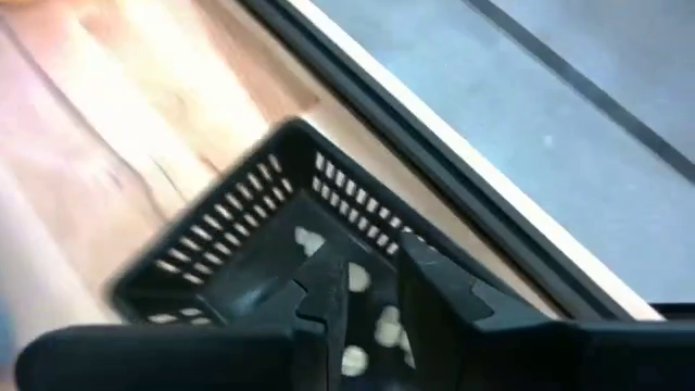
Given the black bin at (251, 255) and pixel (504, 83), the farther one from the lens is pixel (504, 83).
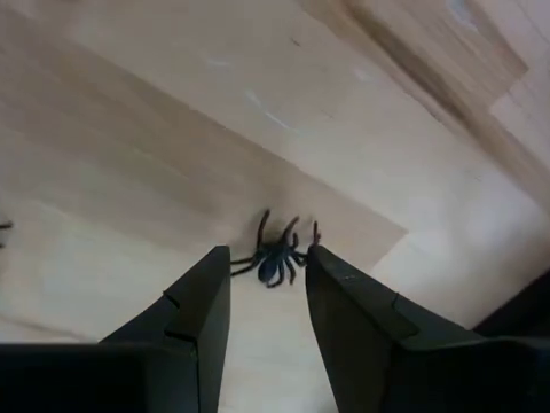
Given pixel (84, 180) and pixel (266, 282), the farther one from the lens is pixel (266, 282).
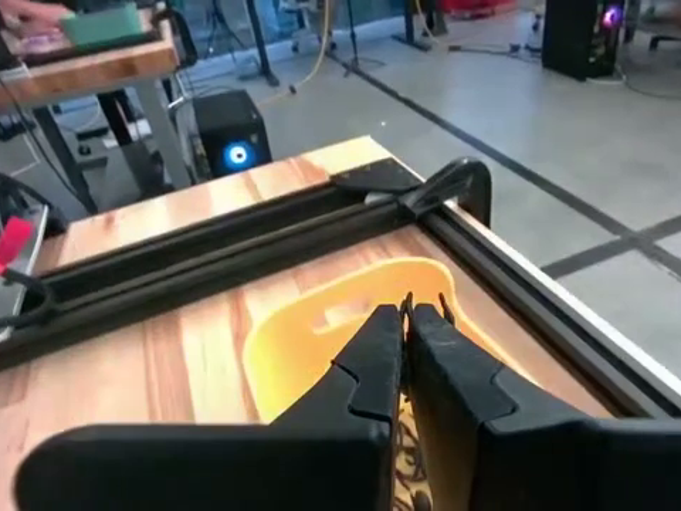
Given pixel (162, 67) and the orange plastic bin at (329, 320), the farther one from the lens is pixel (162, 67).
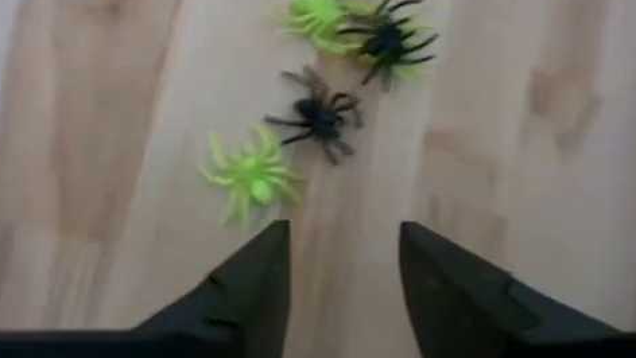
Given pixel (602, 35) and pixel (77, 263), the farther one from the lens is pixel (602, 35).
